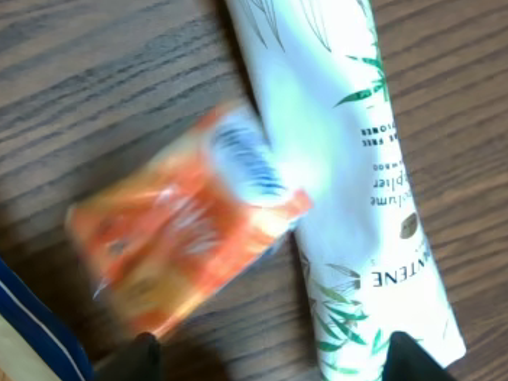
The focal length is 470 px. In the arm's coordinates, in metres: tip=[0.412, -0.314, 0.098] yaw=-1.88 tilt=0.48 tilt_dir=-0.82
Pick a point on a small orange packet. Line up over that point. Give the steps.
Small orange packet: pixel (177, 228)
Going straight down, the gripper lands at: (213, 283)
Gap right in the image ~ -0.012 m
Gap up in the image ~ 0.018 m
Image right, in the arm's axes = (cos(yaw), sin(yaw)) = (cos(-1.88), sin(-1.88)) = (-0.304, -0.953)
Image up, in the arm's axes = (-sin(yaw), cos(yaw)) = (0.953, -0.304)
Move = gap right * image right + gap up * image up = -0.012 * (-0.304, -0.953) + 0.018 * (0.953, -0.304) = (0.021, 0.006) m
Target = tip + move = (0.412, -0.314) + (0.021, 0.006) = (0.433, -0.308) m
Length of the move = sqrt(0.021**2 + 0.006**2) = 0.022 m
Lined up already (within 0.02 m)? 0.022 >= 0.02, so no
